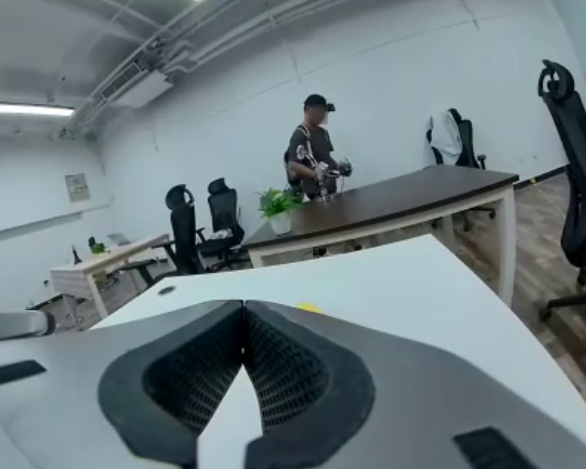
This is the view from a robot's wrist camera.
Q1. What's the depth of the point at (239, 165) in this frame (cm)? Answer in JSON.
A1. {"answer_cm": 309.2}

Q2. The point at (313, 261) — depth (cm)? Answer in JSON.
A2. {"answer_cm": 66.9}

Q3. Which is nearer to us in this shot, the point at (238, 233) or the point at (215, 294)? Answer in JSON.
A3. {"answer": "point at (215, 294)"}

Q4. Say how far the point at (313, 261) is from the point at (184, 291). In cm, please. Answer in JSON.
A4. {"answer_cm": 40.9}

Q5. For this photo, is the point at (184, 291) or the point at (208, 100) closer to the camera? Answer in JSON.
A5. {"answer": "point at (184, 291)"}

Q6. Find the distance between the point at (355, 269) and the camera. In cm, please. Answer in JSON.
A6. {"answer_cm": 56.4}

